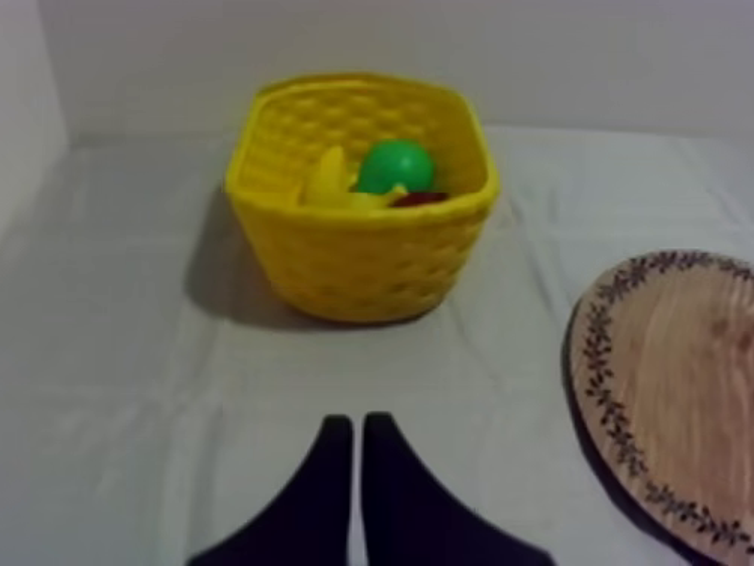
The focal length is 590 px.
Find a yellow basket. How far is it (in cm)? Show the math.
Pixel: (361, 265)
Edge pixels: (228, 172), (481, 222)
Size in the image = √((481 - 228)² + (222 - 172)²) = 258 px
Actual size ≈ 17.3 cm
Depth = focal length · actual size / size in the image = 590 · 17.3 / 258 = 39.6 cm
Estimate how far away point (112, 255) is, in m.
0.511
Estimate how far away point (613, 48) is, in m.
0.601
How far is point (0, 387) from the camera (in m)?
0.388
